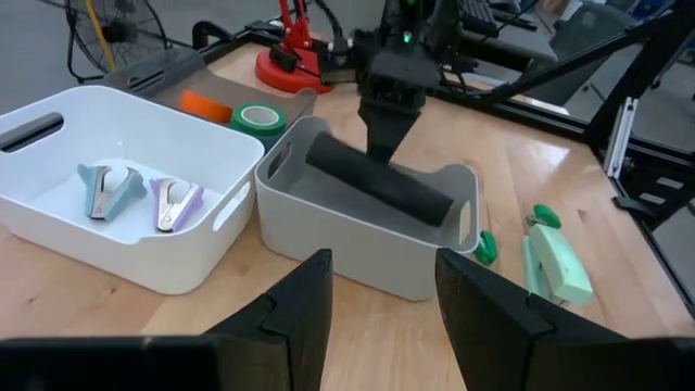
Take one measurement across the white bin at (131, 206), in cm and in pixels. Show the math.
Real span ≈ 20.0 cm
Opposite edges: (16, 150), (243, 227)
Span in pixels = √((243 - 16)² + (227 - 150)²) = 240 px
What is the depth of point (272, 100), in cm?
45.1
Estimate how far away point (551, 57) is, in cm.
91.0
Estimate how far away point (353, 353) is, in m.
0.279
